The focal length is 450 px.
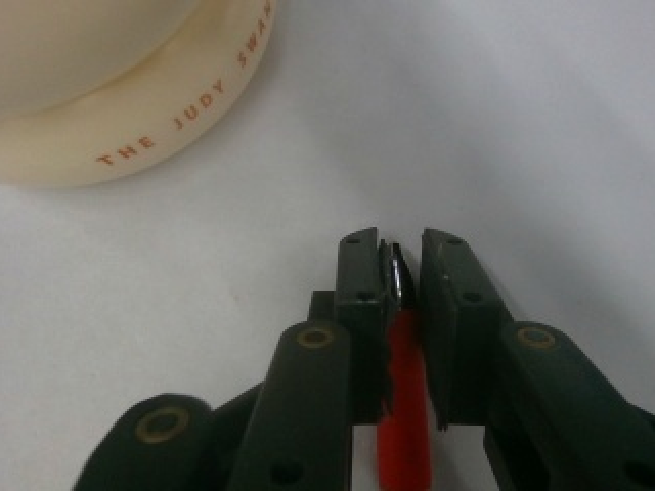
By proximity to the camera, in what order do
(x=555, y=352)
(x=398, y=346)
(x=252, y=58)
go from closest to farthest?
(x=555, y=352) < (x=398, y=346) < (x=252, y=58)

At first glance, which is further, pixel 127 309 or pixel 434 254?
pixel 127 309

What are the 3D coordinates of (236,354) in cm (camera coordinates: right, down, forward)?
(-2.2, 2.7, 11.0)

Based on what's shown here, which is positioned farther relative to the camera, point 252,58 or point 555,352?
point 252,58

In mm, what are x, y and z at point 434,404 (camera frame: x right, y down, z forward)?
(19, 28, 78)

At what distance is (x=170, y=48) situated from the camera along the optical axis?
3.41 inches

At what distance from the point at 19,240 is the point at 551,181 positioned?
0.14 metres

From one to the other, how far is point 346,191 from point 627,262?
0.07m

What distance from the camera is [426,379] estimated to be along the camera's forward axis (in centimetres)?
8.3

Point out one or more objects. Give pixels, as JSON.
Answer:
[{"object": "lowest ring", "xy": [107, 101]}]

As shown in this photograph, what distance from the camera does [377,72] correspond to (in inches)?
4.83

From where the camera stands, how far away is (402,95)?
121 mm

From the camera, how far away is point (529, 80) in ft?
0.40

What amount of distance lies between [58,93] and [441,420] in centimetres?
8.6

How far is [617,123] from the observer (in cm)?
11.7

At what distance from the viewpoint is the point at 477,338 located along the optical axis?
0.227 feet

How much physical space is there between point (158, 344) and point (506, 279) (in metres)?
0.09

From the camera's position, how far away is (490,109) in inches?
4.70
